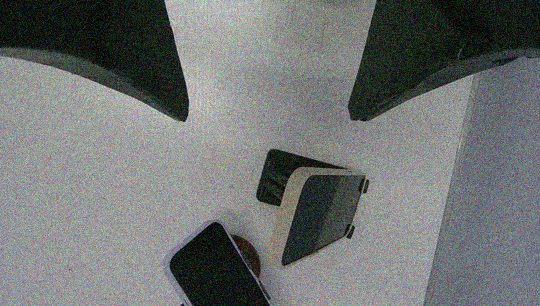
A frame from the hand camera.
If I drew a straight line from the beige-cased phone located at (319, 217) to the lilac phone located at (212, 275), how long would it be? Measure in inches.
Approx. 5.2 in.

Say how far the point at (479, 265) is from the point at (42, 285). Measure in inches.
Approx. 22.6 in.

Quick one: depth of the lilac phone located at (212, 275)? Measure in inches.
Approx. 11.3 in.

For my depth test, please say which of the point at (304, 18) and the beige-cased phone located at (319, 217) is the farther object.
The point at (304, 18).

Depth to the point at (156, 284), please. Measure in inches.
Approx. 14.9 in.

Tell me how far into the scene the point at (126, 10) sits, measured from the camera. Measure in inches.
Approx. 3.3 in.

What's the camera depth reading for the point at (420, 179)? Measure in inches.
Approx. 15.4 in.

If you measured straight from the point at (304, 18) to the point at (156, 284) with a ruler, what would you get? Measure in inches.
Approx. 15.6 in.

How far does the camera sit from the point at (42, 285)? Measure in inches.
Approx. 14.4 in.

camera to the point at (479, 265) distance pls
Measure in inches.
Approx. 14.6 in.

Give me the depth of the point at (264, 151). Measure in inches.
Approx. 14.4 in.

